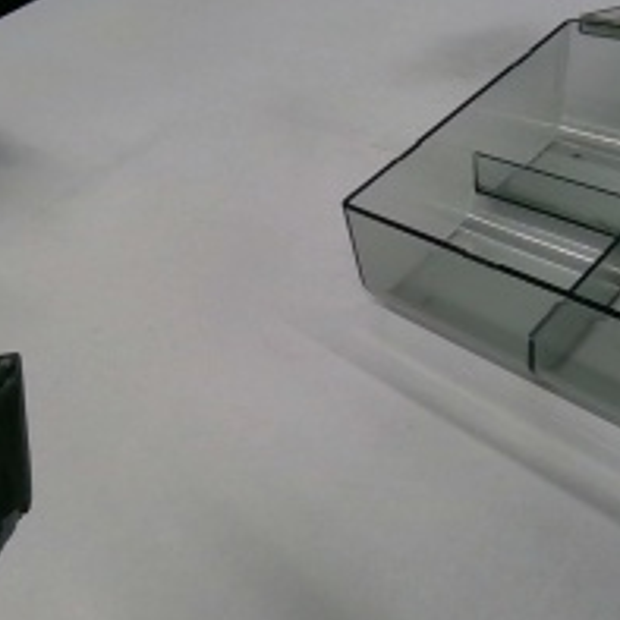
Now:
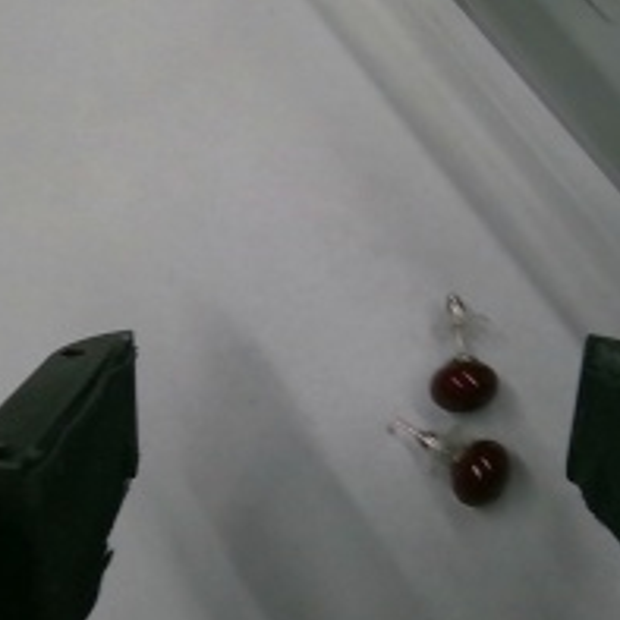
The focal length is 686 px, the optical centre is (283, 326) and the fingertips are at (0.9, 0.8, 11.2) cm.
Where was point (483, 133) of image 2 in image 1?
[611, 471]
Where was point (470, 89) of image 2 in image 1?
[585, 442]
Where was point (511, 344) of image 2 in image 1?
out of view
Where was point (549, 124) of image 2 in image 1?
out of view
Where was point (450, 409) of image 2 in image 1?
out of view
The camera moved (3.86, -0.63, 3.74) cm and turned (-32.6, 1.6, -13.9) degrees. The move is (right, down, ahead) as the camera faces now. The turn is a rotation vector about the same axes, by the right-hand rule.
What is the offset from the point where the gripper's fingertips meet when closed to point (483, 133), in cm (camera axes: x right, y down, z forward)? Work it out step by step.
Same point in image 1: (611, 471)
Lens distortion: small
With the camera's turn undone = (611, 471) rotated by (32.6, -1.6, 13.9) degrees = (596, 148)
Parallax in x = 596 − 483 = 113 px
Pixels from centre = 596 − 283 = 313 px
Depth = (focal length × move right − pixels from centre × move ahead) ÷ parallax = (686 × 3.86 − 313 × 3.74) ÷ 113 = (2647.96 − 1170.62) ÷ 113 = 1477.34 ÷ 113 = 13.1 cm
Right of the camera = (x − centre x) × depth ÷ focal length = (483 − 283) × 13.1 ÷ 686 = 3.8 cm
Down from the camera = (y − centre y) × depth ÷ focal length = (133 − 326) × 13.1 ÷ 686 = -3.7 cm
From the fingertips = (right, down, depth) − fingertips = (3.8, -3.7, 13.1) − (0.9, 0.8, 11.2) = (2.9, -4.5, 1.9) cm
Between the fingers? no
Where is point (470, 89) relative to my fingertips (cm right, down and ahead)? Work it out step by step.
Same point in image 1: (585, 442)
Lens distortion: small
With the camera's turn undone = (585, 442) rotated by (32.6, -1.6, 13.9) degrees = (585, 113)
Parallax in x = 585 − 470 = 115 px
Pixels from centre = 585 − 283 = 302 px
Depth = (focal length × move right − pixels from centre × move ahead) ÷ parallax = (686 × 3.86 − 302 × 3.74) ÷ 115 = (2647.96 − 1129.48) ÷ 115 = 1518.48 ÷ 115 = 13.2 cm
Right of the camera = (x − centre x) × depth ÷ focal length = (470 − 283) × 13.2 ÷ 686 = 3.6 cm
Down from the camera = (y − centre y) × depth ÷ focal length = (89 − 326) × 13.2 ÷ 686 = -4.6 cm
From the fingertips = (right, down, depth) − fingertips = (3.6, -4.6, 13.2) − (0.9, 0.8, 11.2) = (2.7, -5.4, 2.0) cm
Between the fingers? no
